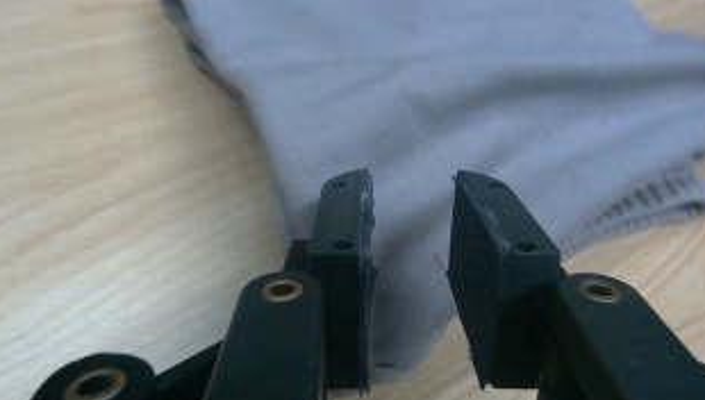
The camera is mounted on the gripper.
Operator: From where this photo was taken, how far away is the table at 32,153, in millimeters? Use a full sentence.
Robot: Relative to the camera, the table at 32,153 sits at a depth of 172 mm.
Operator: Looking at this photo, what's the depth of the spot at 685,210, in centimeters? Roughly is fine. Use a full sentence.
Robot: From where the picture was taken, the spot at 685,210 is about 19 cm away.
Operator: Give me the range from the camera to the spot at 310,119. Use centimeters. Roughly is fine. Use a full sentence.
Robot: The estimated depth of the spot at 310,119 from the camera is 17 cm.
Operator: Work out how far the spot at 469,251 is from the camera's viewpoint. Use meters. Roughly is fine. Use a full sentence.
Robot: The spot at 469,251 is at a depth of 0.09 m.
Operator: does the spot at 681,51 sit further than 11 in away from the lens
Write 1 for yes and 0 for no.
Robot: 0
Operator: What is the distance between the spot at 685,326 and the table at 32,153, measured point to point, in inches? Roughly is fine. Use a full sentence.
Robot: Measured in 3D, the distance from the spot at 685,326 to the table at 32,153 is 9 in.
